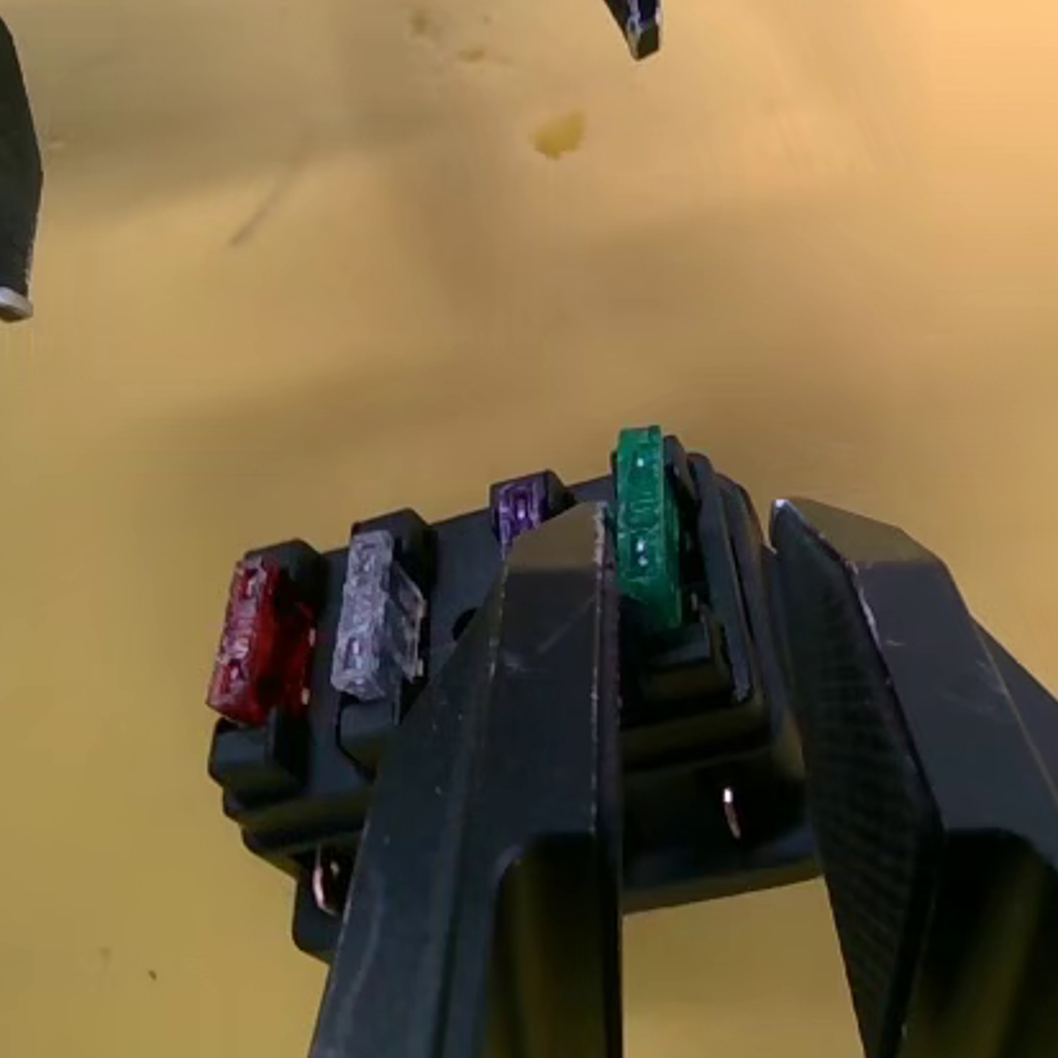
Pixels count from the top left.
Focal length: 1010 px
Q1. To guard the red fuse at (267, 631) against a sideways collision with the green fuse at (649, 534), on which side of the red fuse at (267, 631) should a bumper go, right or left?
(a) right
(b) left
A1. a

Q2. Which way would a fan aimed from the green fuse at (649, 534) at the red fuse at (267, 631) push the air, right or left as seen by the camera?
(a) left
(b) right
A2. a

